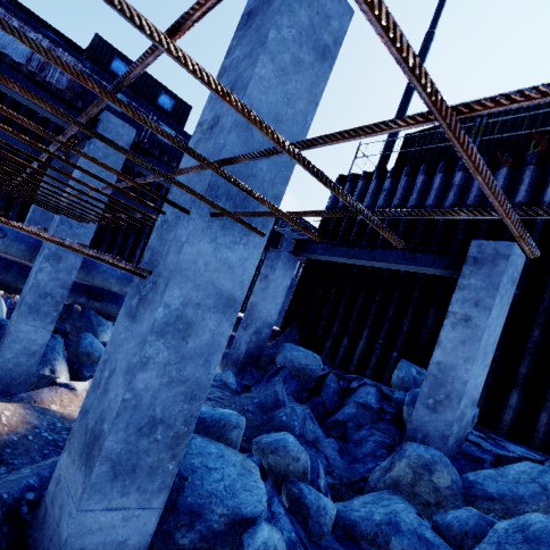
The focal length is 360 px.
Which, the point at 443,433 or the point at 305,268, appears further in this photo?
the point at 305,268

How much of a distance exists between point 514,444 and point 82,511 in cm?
687

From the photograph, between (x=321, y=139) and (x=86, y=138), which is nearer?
(x=321, y=139)

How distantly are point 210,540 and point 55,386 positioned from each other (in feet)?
14.9

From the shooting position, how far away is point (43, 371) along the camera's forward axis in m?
6.26

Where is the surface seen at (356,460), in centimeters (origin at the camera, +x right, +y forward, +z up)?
(123, 554, -286)

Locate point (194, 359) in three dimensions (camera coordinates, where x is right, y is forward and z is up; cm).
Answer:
(-56, 246, -59)

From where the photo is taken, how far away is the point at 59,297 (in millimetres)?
6236

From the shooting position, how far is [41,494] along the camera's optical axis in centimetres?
274

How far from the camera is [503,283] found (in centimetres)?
580

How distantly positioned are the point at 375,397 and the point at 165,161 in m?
6.33

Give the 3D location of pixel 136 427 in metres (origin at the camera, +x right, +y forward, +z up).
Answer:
(-0.90, 2.24, -0.99)

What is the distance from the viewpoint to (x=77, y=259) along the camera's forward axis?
6.36m

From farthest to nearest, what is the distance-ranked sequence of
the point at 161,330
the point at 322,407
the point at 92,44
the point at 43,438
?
the point at 92,44, the point at 322,407, the point at 43,438, the point at 161,330

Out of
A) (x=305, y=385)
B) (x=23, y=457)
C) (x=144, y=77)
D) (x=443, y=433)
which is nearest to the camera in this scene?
(x=23, y=457)

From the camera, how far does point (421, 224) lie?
390 inches

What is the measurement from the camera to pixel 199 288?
2419 millimetres

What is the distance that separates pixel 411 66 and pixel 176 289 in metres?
1.92

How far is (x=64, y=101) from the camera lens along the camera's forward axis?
6.20m

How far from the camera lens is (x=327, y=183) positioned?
123cm

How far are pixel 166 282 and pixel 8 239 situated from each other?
22.9ft

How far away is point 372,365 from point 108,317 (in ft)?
24.6

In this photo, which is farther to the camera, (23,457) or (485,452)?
(485,452)
